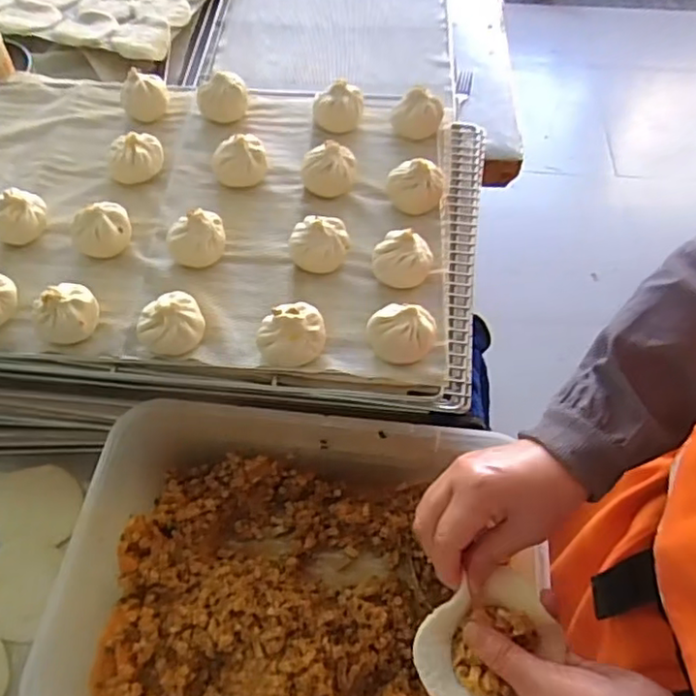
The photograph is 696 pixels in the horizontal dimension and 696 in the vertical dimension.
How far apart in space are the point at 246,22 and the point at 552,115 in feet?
4.771

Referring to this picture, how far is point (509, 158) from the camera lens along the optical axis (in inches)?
36.91

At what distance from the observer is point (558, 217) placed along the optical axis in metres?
1.899

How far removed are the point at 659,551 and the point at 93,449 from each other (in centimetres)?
56.5

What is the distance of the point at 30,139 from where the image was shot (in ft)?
2.356

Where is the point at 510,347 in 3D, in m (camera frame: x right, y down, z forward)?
(0.450, -0.001, 1.711)

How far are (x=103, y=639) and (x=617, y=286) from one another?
5.438ft

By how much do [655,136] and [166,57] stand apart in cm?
184.3

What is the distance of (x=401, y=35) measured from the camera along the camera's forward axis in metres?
1.011

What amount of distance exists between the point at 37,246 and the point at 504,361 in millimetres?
1315

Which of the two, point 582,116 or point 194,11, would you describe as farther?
point 582,116

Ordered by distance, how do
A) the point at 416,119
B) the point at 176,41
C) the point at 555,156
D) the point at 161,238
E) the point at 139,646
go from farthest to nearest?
the point at 555,156 → the point at 176,41 → the point at 416,119 → the point at 161,238 → the point at 139,646

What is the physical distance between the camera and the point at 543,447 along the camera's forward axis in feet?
1.353

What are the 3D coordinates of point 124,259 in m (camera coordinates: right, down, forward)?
(-0.224, -0.089, 0.619)

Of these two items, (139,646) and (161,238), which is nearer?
(139,646)

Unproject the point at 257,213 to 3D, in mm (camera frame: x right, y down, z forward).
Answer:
(-98, -145, 668)

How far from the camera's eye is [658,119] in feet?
7.309

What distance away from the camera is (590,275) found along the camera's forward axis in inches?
71.07

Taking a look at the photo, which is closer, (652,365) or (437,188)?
(652,365)

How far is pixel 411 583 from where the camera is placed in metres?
0.575

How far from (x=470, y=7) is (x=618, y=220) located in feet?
3.349

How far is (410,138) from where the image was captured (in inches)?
28.44

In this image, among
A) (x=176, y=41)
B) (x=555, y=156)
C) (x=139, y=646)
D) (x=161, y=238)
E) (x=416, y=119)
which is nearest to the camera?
(x=139, y=646)
